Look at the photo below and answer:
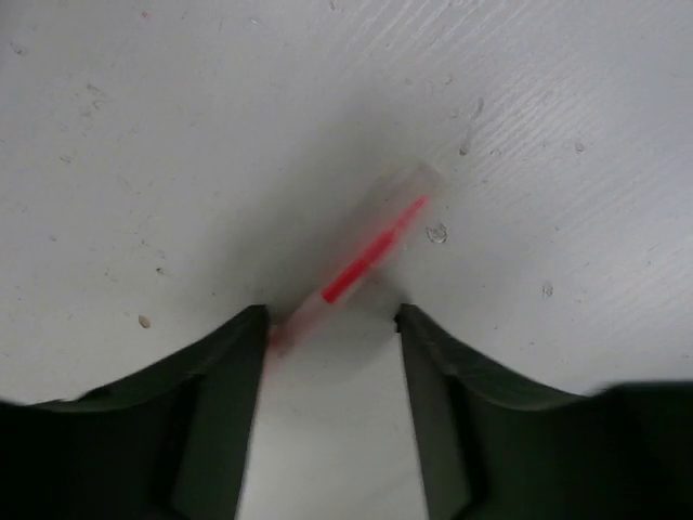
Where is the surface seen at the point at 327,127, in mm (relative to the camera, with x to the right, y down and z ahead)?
(-6, -38, 116)

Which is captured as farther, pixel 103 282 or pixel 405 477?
pixel 405 477

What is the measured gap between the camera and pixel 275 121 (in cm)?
11.6

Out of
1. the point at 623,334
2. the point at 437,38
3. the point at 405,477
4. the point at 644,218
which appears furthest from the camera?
the point at 405,477

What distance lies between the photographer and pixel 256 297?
0.146m

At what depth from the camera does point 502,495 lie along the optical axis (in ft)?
0.201

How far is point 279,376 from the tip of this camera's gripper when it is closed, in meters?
0.038

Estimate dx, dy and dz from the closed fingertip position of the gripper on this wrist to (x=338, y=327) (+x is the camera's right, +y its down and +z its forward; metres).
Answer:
(0.002, 0.006, 0.003)

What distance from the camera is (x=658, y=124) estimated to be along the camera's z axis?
11.6cm

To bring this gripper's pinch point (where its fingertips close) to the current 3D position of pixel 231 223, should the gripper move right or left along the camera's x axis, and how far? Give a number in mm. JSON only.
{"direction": "left", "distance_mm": 31}

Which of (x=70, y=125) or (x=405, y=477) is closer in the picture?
(x=70, y=125)

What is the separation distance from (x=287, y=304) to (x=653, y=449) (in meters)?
0.124

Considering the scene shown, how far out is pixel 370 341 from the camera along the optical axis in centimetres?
15.6

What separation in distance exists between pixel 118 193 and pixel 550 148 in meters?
0.127

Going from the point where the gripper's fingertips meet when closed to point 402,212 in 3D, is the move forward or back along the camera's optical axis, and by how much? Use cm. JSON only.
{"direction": "back", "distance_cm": 2.0}

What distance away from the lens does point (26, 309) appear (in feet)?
0.487

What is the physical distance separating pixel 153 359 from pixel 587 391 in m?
0.173

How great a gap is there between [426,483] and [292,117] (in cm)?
10.3

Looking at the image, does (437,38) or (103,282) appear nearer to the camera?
(437,38)

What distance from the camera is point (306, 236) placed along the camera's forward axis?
0.134 metres

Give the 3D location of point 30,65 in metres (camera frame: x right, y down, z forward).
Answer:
(-0.082, -0.052, 0.108)

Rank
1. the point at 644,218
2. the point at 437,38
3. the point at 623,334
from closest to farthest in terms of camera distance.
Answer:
the point at 437,38
the point at 644,218
the point at 623,334

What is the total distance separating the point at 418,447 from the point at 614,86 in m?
0.112

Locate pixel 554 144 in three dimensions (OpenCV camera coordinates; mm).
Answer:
(58, -34, 119)

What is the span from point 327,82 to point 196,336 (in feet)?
0.327

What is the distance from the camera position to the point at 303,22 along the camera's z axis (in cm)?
10.3

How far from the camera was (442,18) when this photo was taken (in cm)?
10.3
